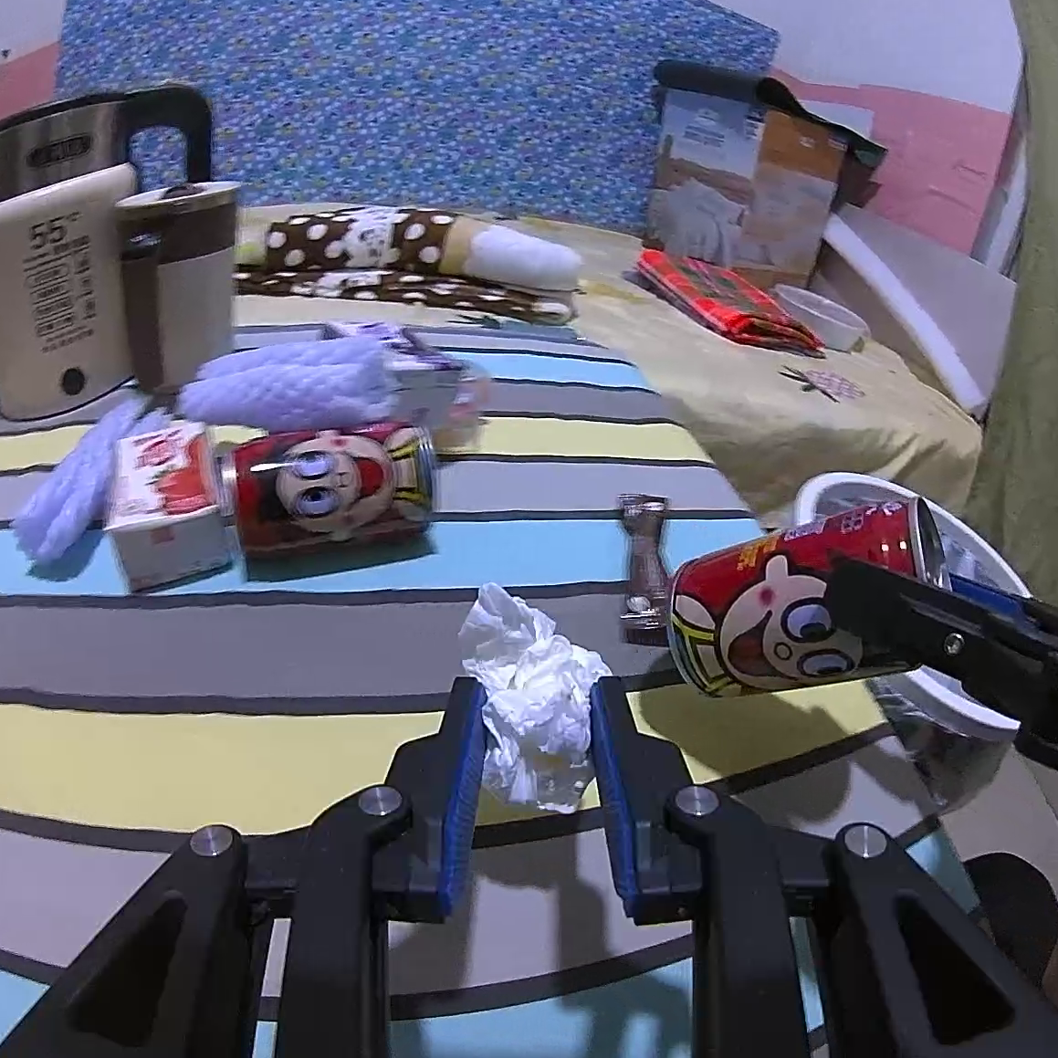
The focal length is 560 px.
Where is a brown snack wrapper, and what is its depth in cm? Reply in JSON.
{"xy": [644, 566], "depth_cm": 25.3}
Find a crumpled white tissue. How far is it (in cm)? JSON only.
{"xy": [535, 721], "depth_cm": 11.5}
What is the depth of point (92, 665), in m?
0.162
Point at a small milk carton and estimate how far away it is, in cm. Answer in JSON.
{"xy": [170, 507], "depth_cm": 19.1}
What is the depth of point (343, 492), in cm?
20.9
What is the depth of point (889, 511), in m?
0.133
